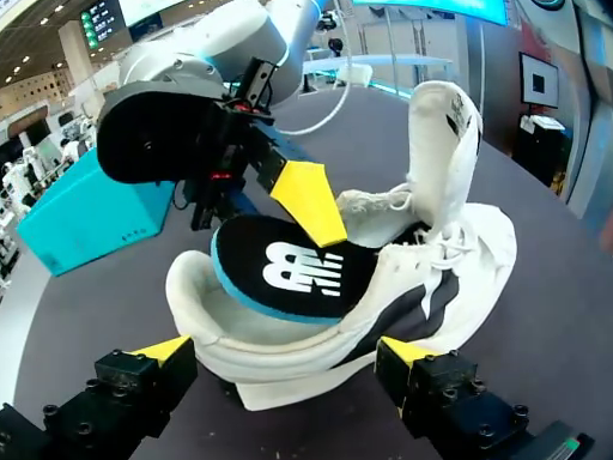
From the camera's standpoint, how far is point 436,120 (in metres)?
0.118

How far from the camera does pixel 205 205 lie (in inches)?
6.56

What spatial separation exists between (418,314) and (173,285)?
0.440ft

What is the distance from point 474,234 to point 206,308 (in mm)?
175

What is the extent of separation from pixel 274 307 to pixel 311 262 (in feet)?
0.101

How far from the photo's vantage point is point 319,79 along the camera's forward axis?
3.793m

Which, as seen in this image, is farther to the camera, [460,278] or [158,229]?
[158,229]

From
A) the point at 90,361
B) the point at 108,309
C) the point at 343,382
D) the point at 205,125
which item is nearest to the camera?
the point at 205,125

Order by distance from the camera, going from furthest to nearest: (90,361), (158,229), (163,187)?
(163,187) → (158,229) → (90,361)

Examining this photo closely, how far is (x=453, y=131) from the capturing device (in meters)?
0.108

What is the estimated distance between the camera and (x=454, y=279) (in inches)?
5.63

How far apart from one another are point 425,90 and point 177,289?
169 millimetres

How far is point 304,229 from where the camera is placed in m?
0.116

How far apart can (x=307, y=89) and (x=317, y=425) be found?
11.217 feet

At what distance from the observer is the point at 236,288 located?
0.085 metres

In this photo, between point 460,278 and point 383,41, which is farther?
point 383,41

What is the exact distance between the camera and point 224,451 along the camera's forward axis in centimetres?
12.7

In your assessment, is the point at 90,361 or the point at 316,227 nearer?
the point at 316,227

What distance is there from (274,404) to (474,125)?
0.205 meters

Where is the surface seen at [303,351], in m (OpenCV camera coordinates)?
(-0.001, 0.057, 0.110)

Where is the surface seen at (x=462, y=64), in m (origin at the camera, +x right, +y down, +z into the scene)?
(1.141, -1.197, 1.265)

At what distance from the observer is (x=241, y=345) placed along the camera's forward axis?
0.360 feet

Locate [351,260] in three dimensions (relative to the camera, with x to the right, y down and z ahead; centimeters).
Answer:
(2.2, 1.5, 12.3)
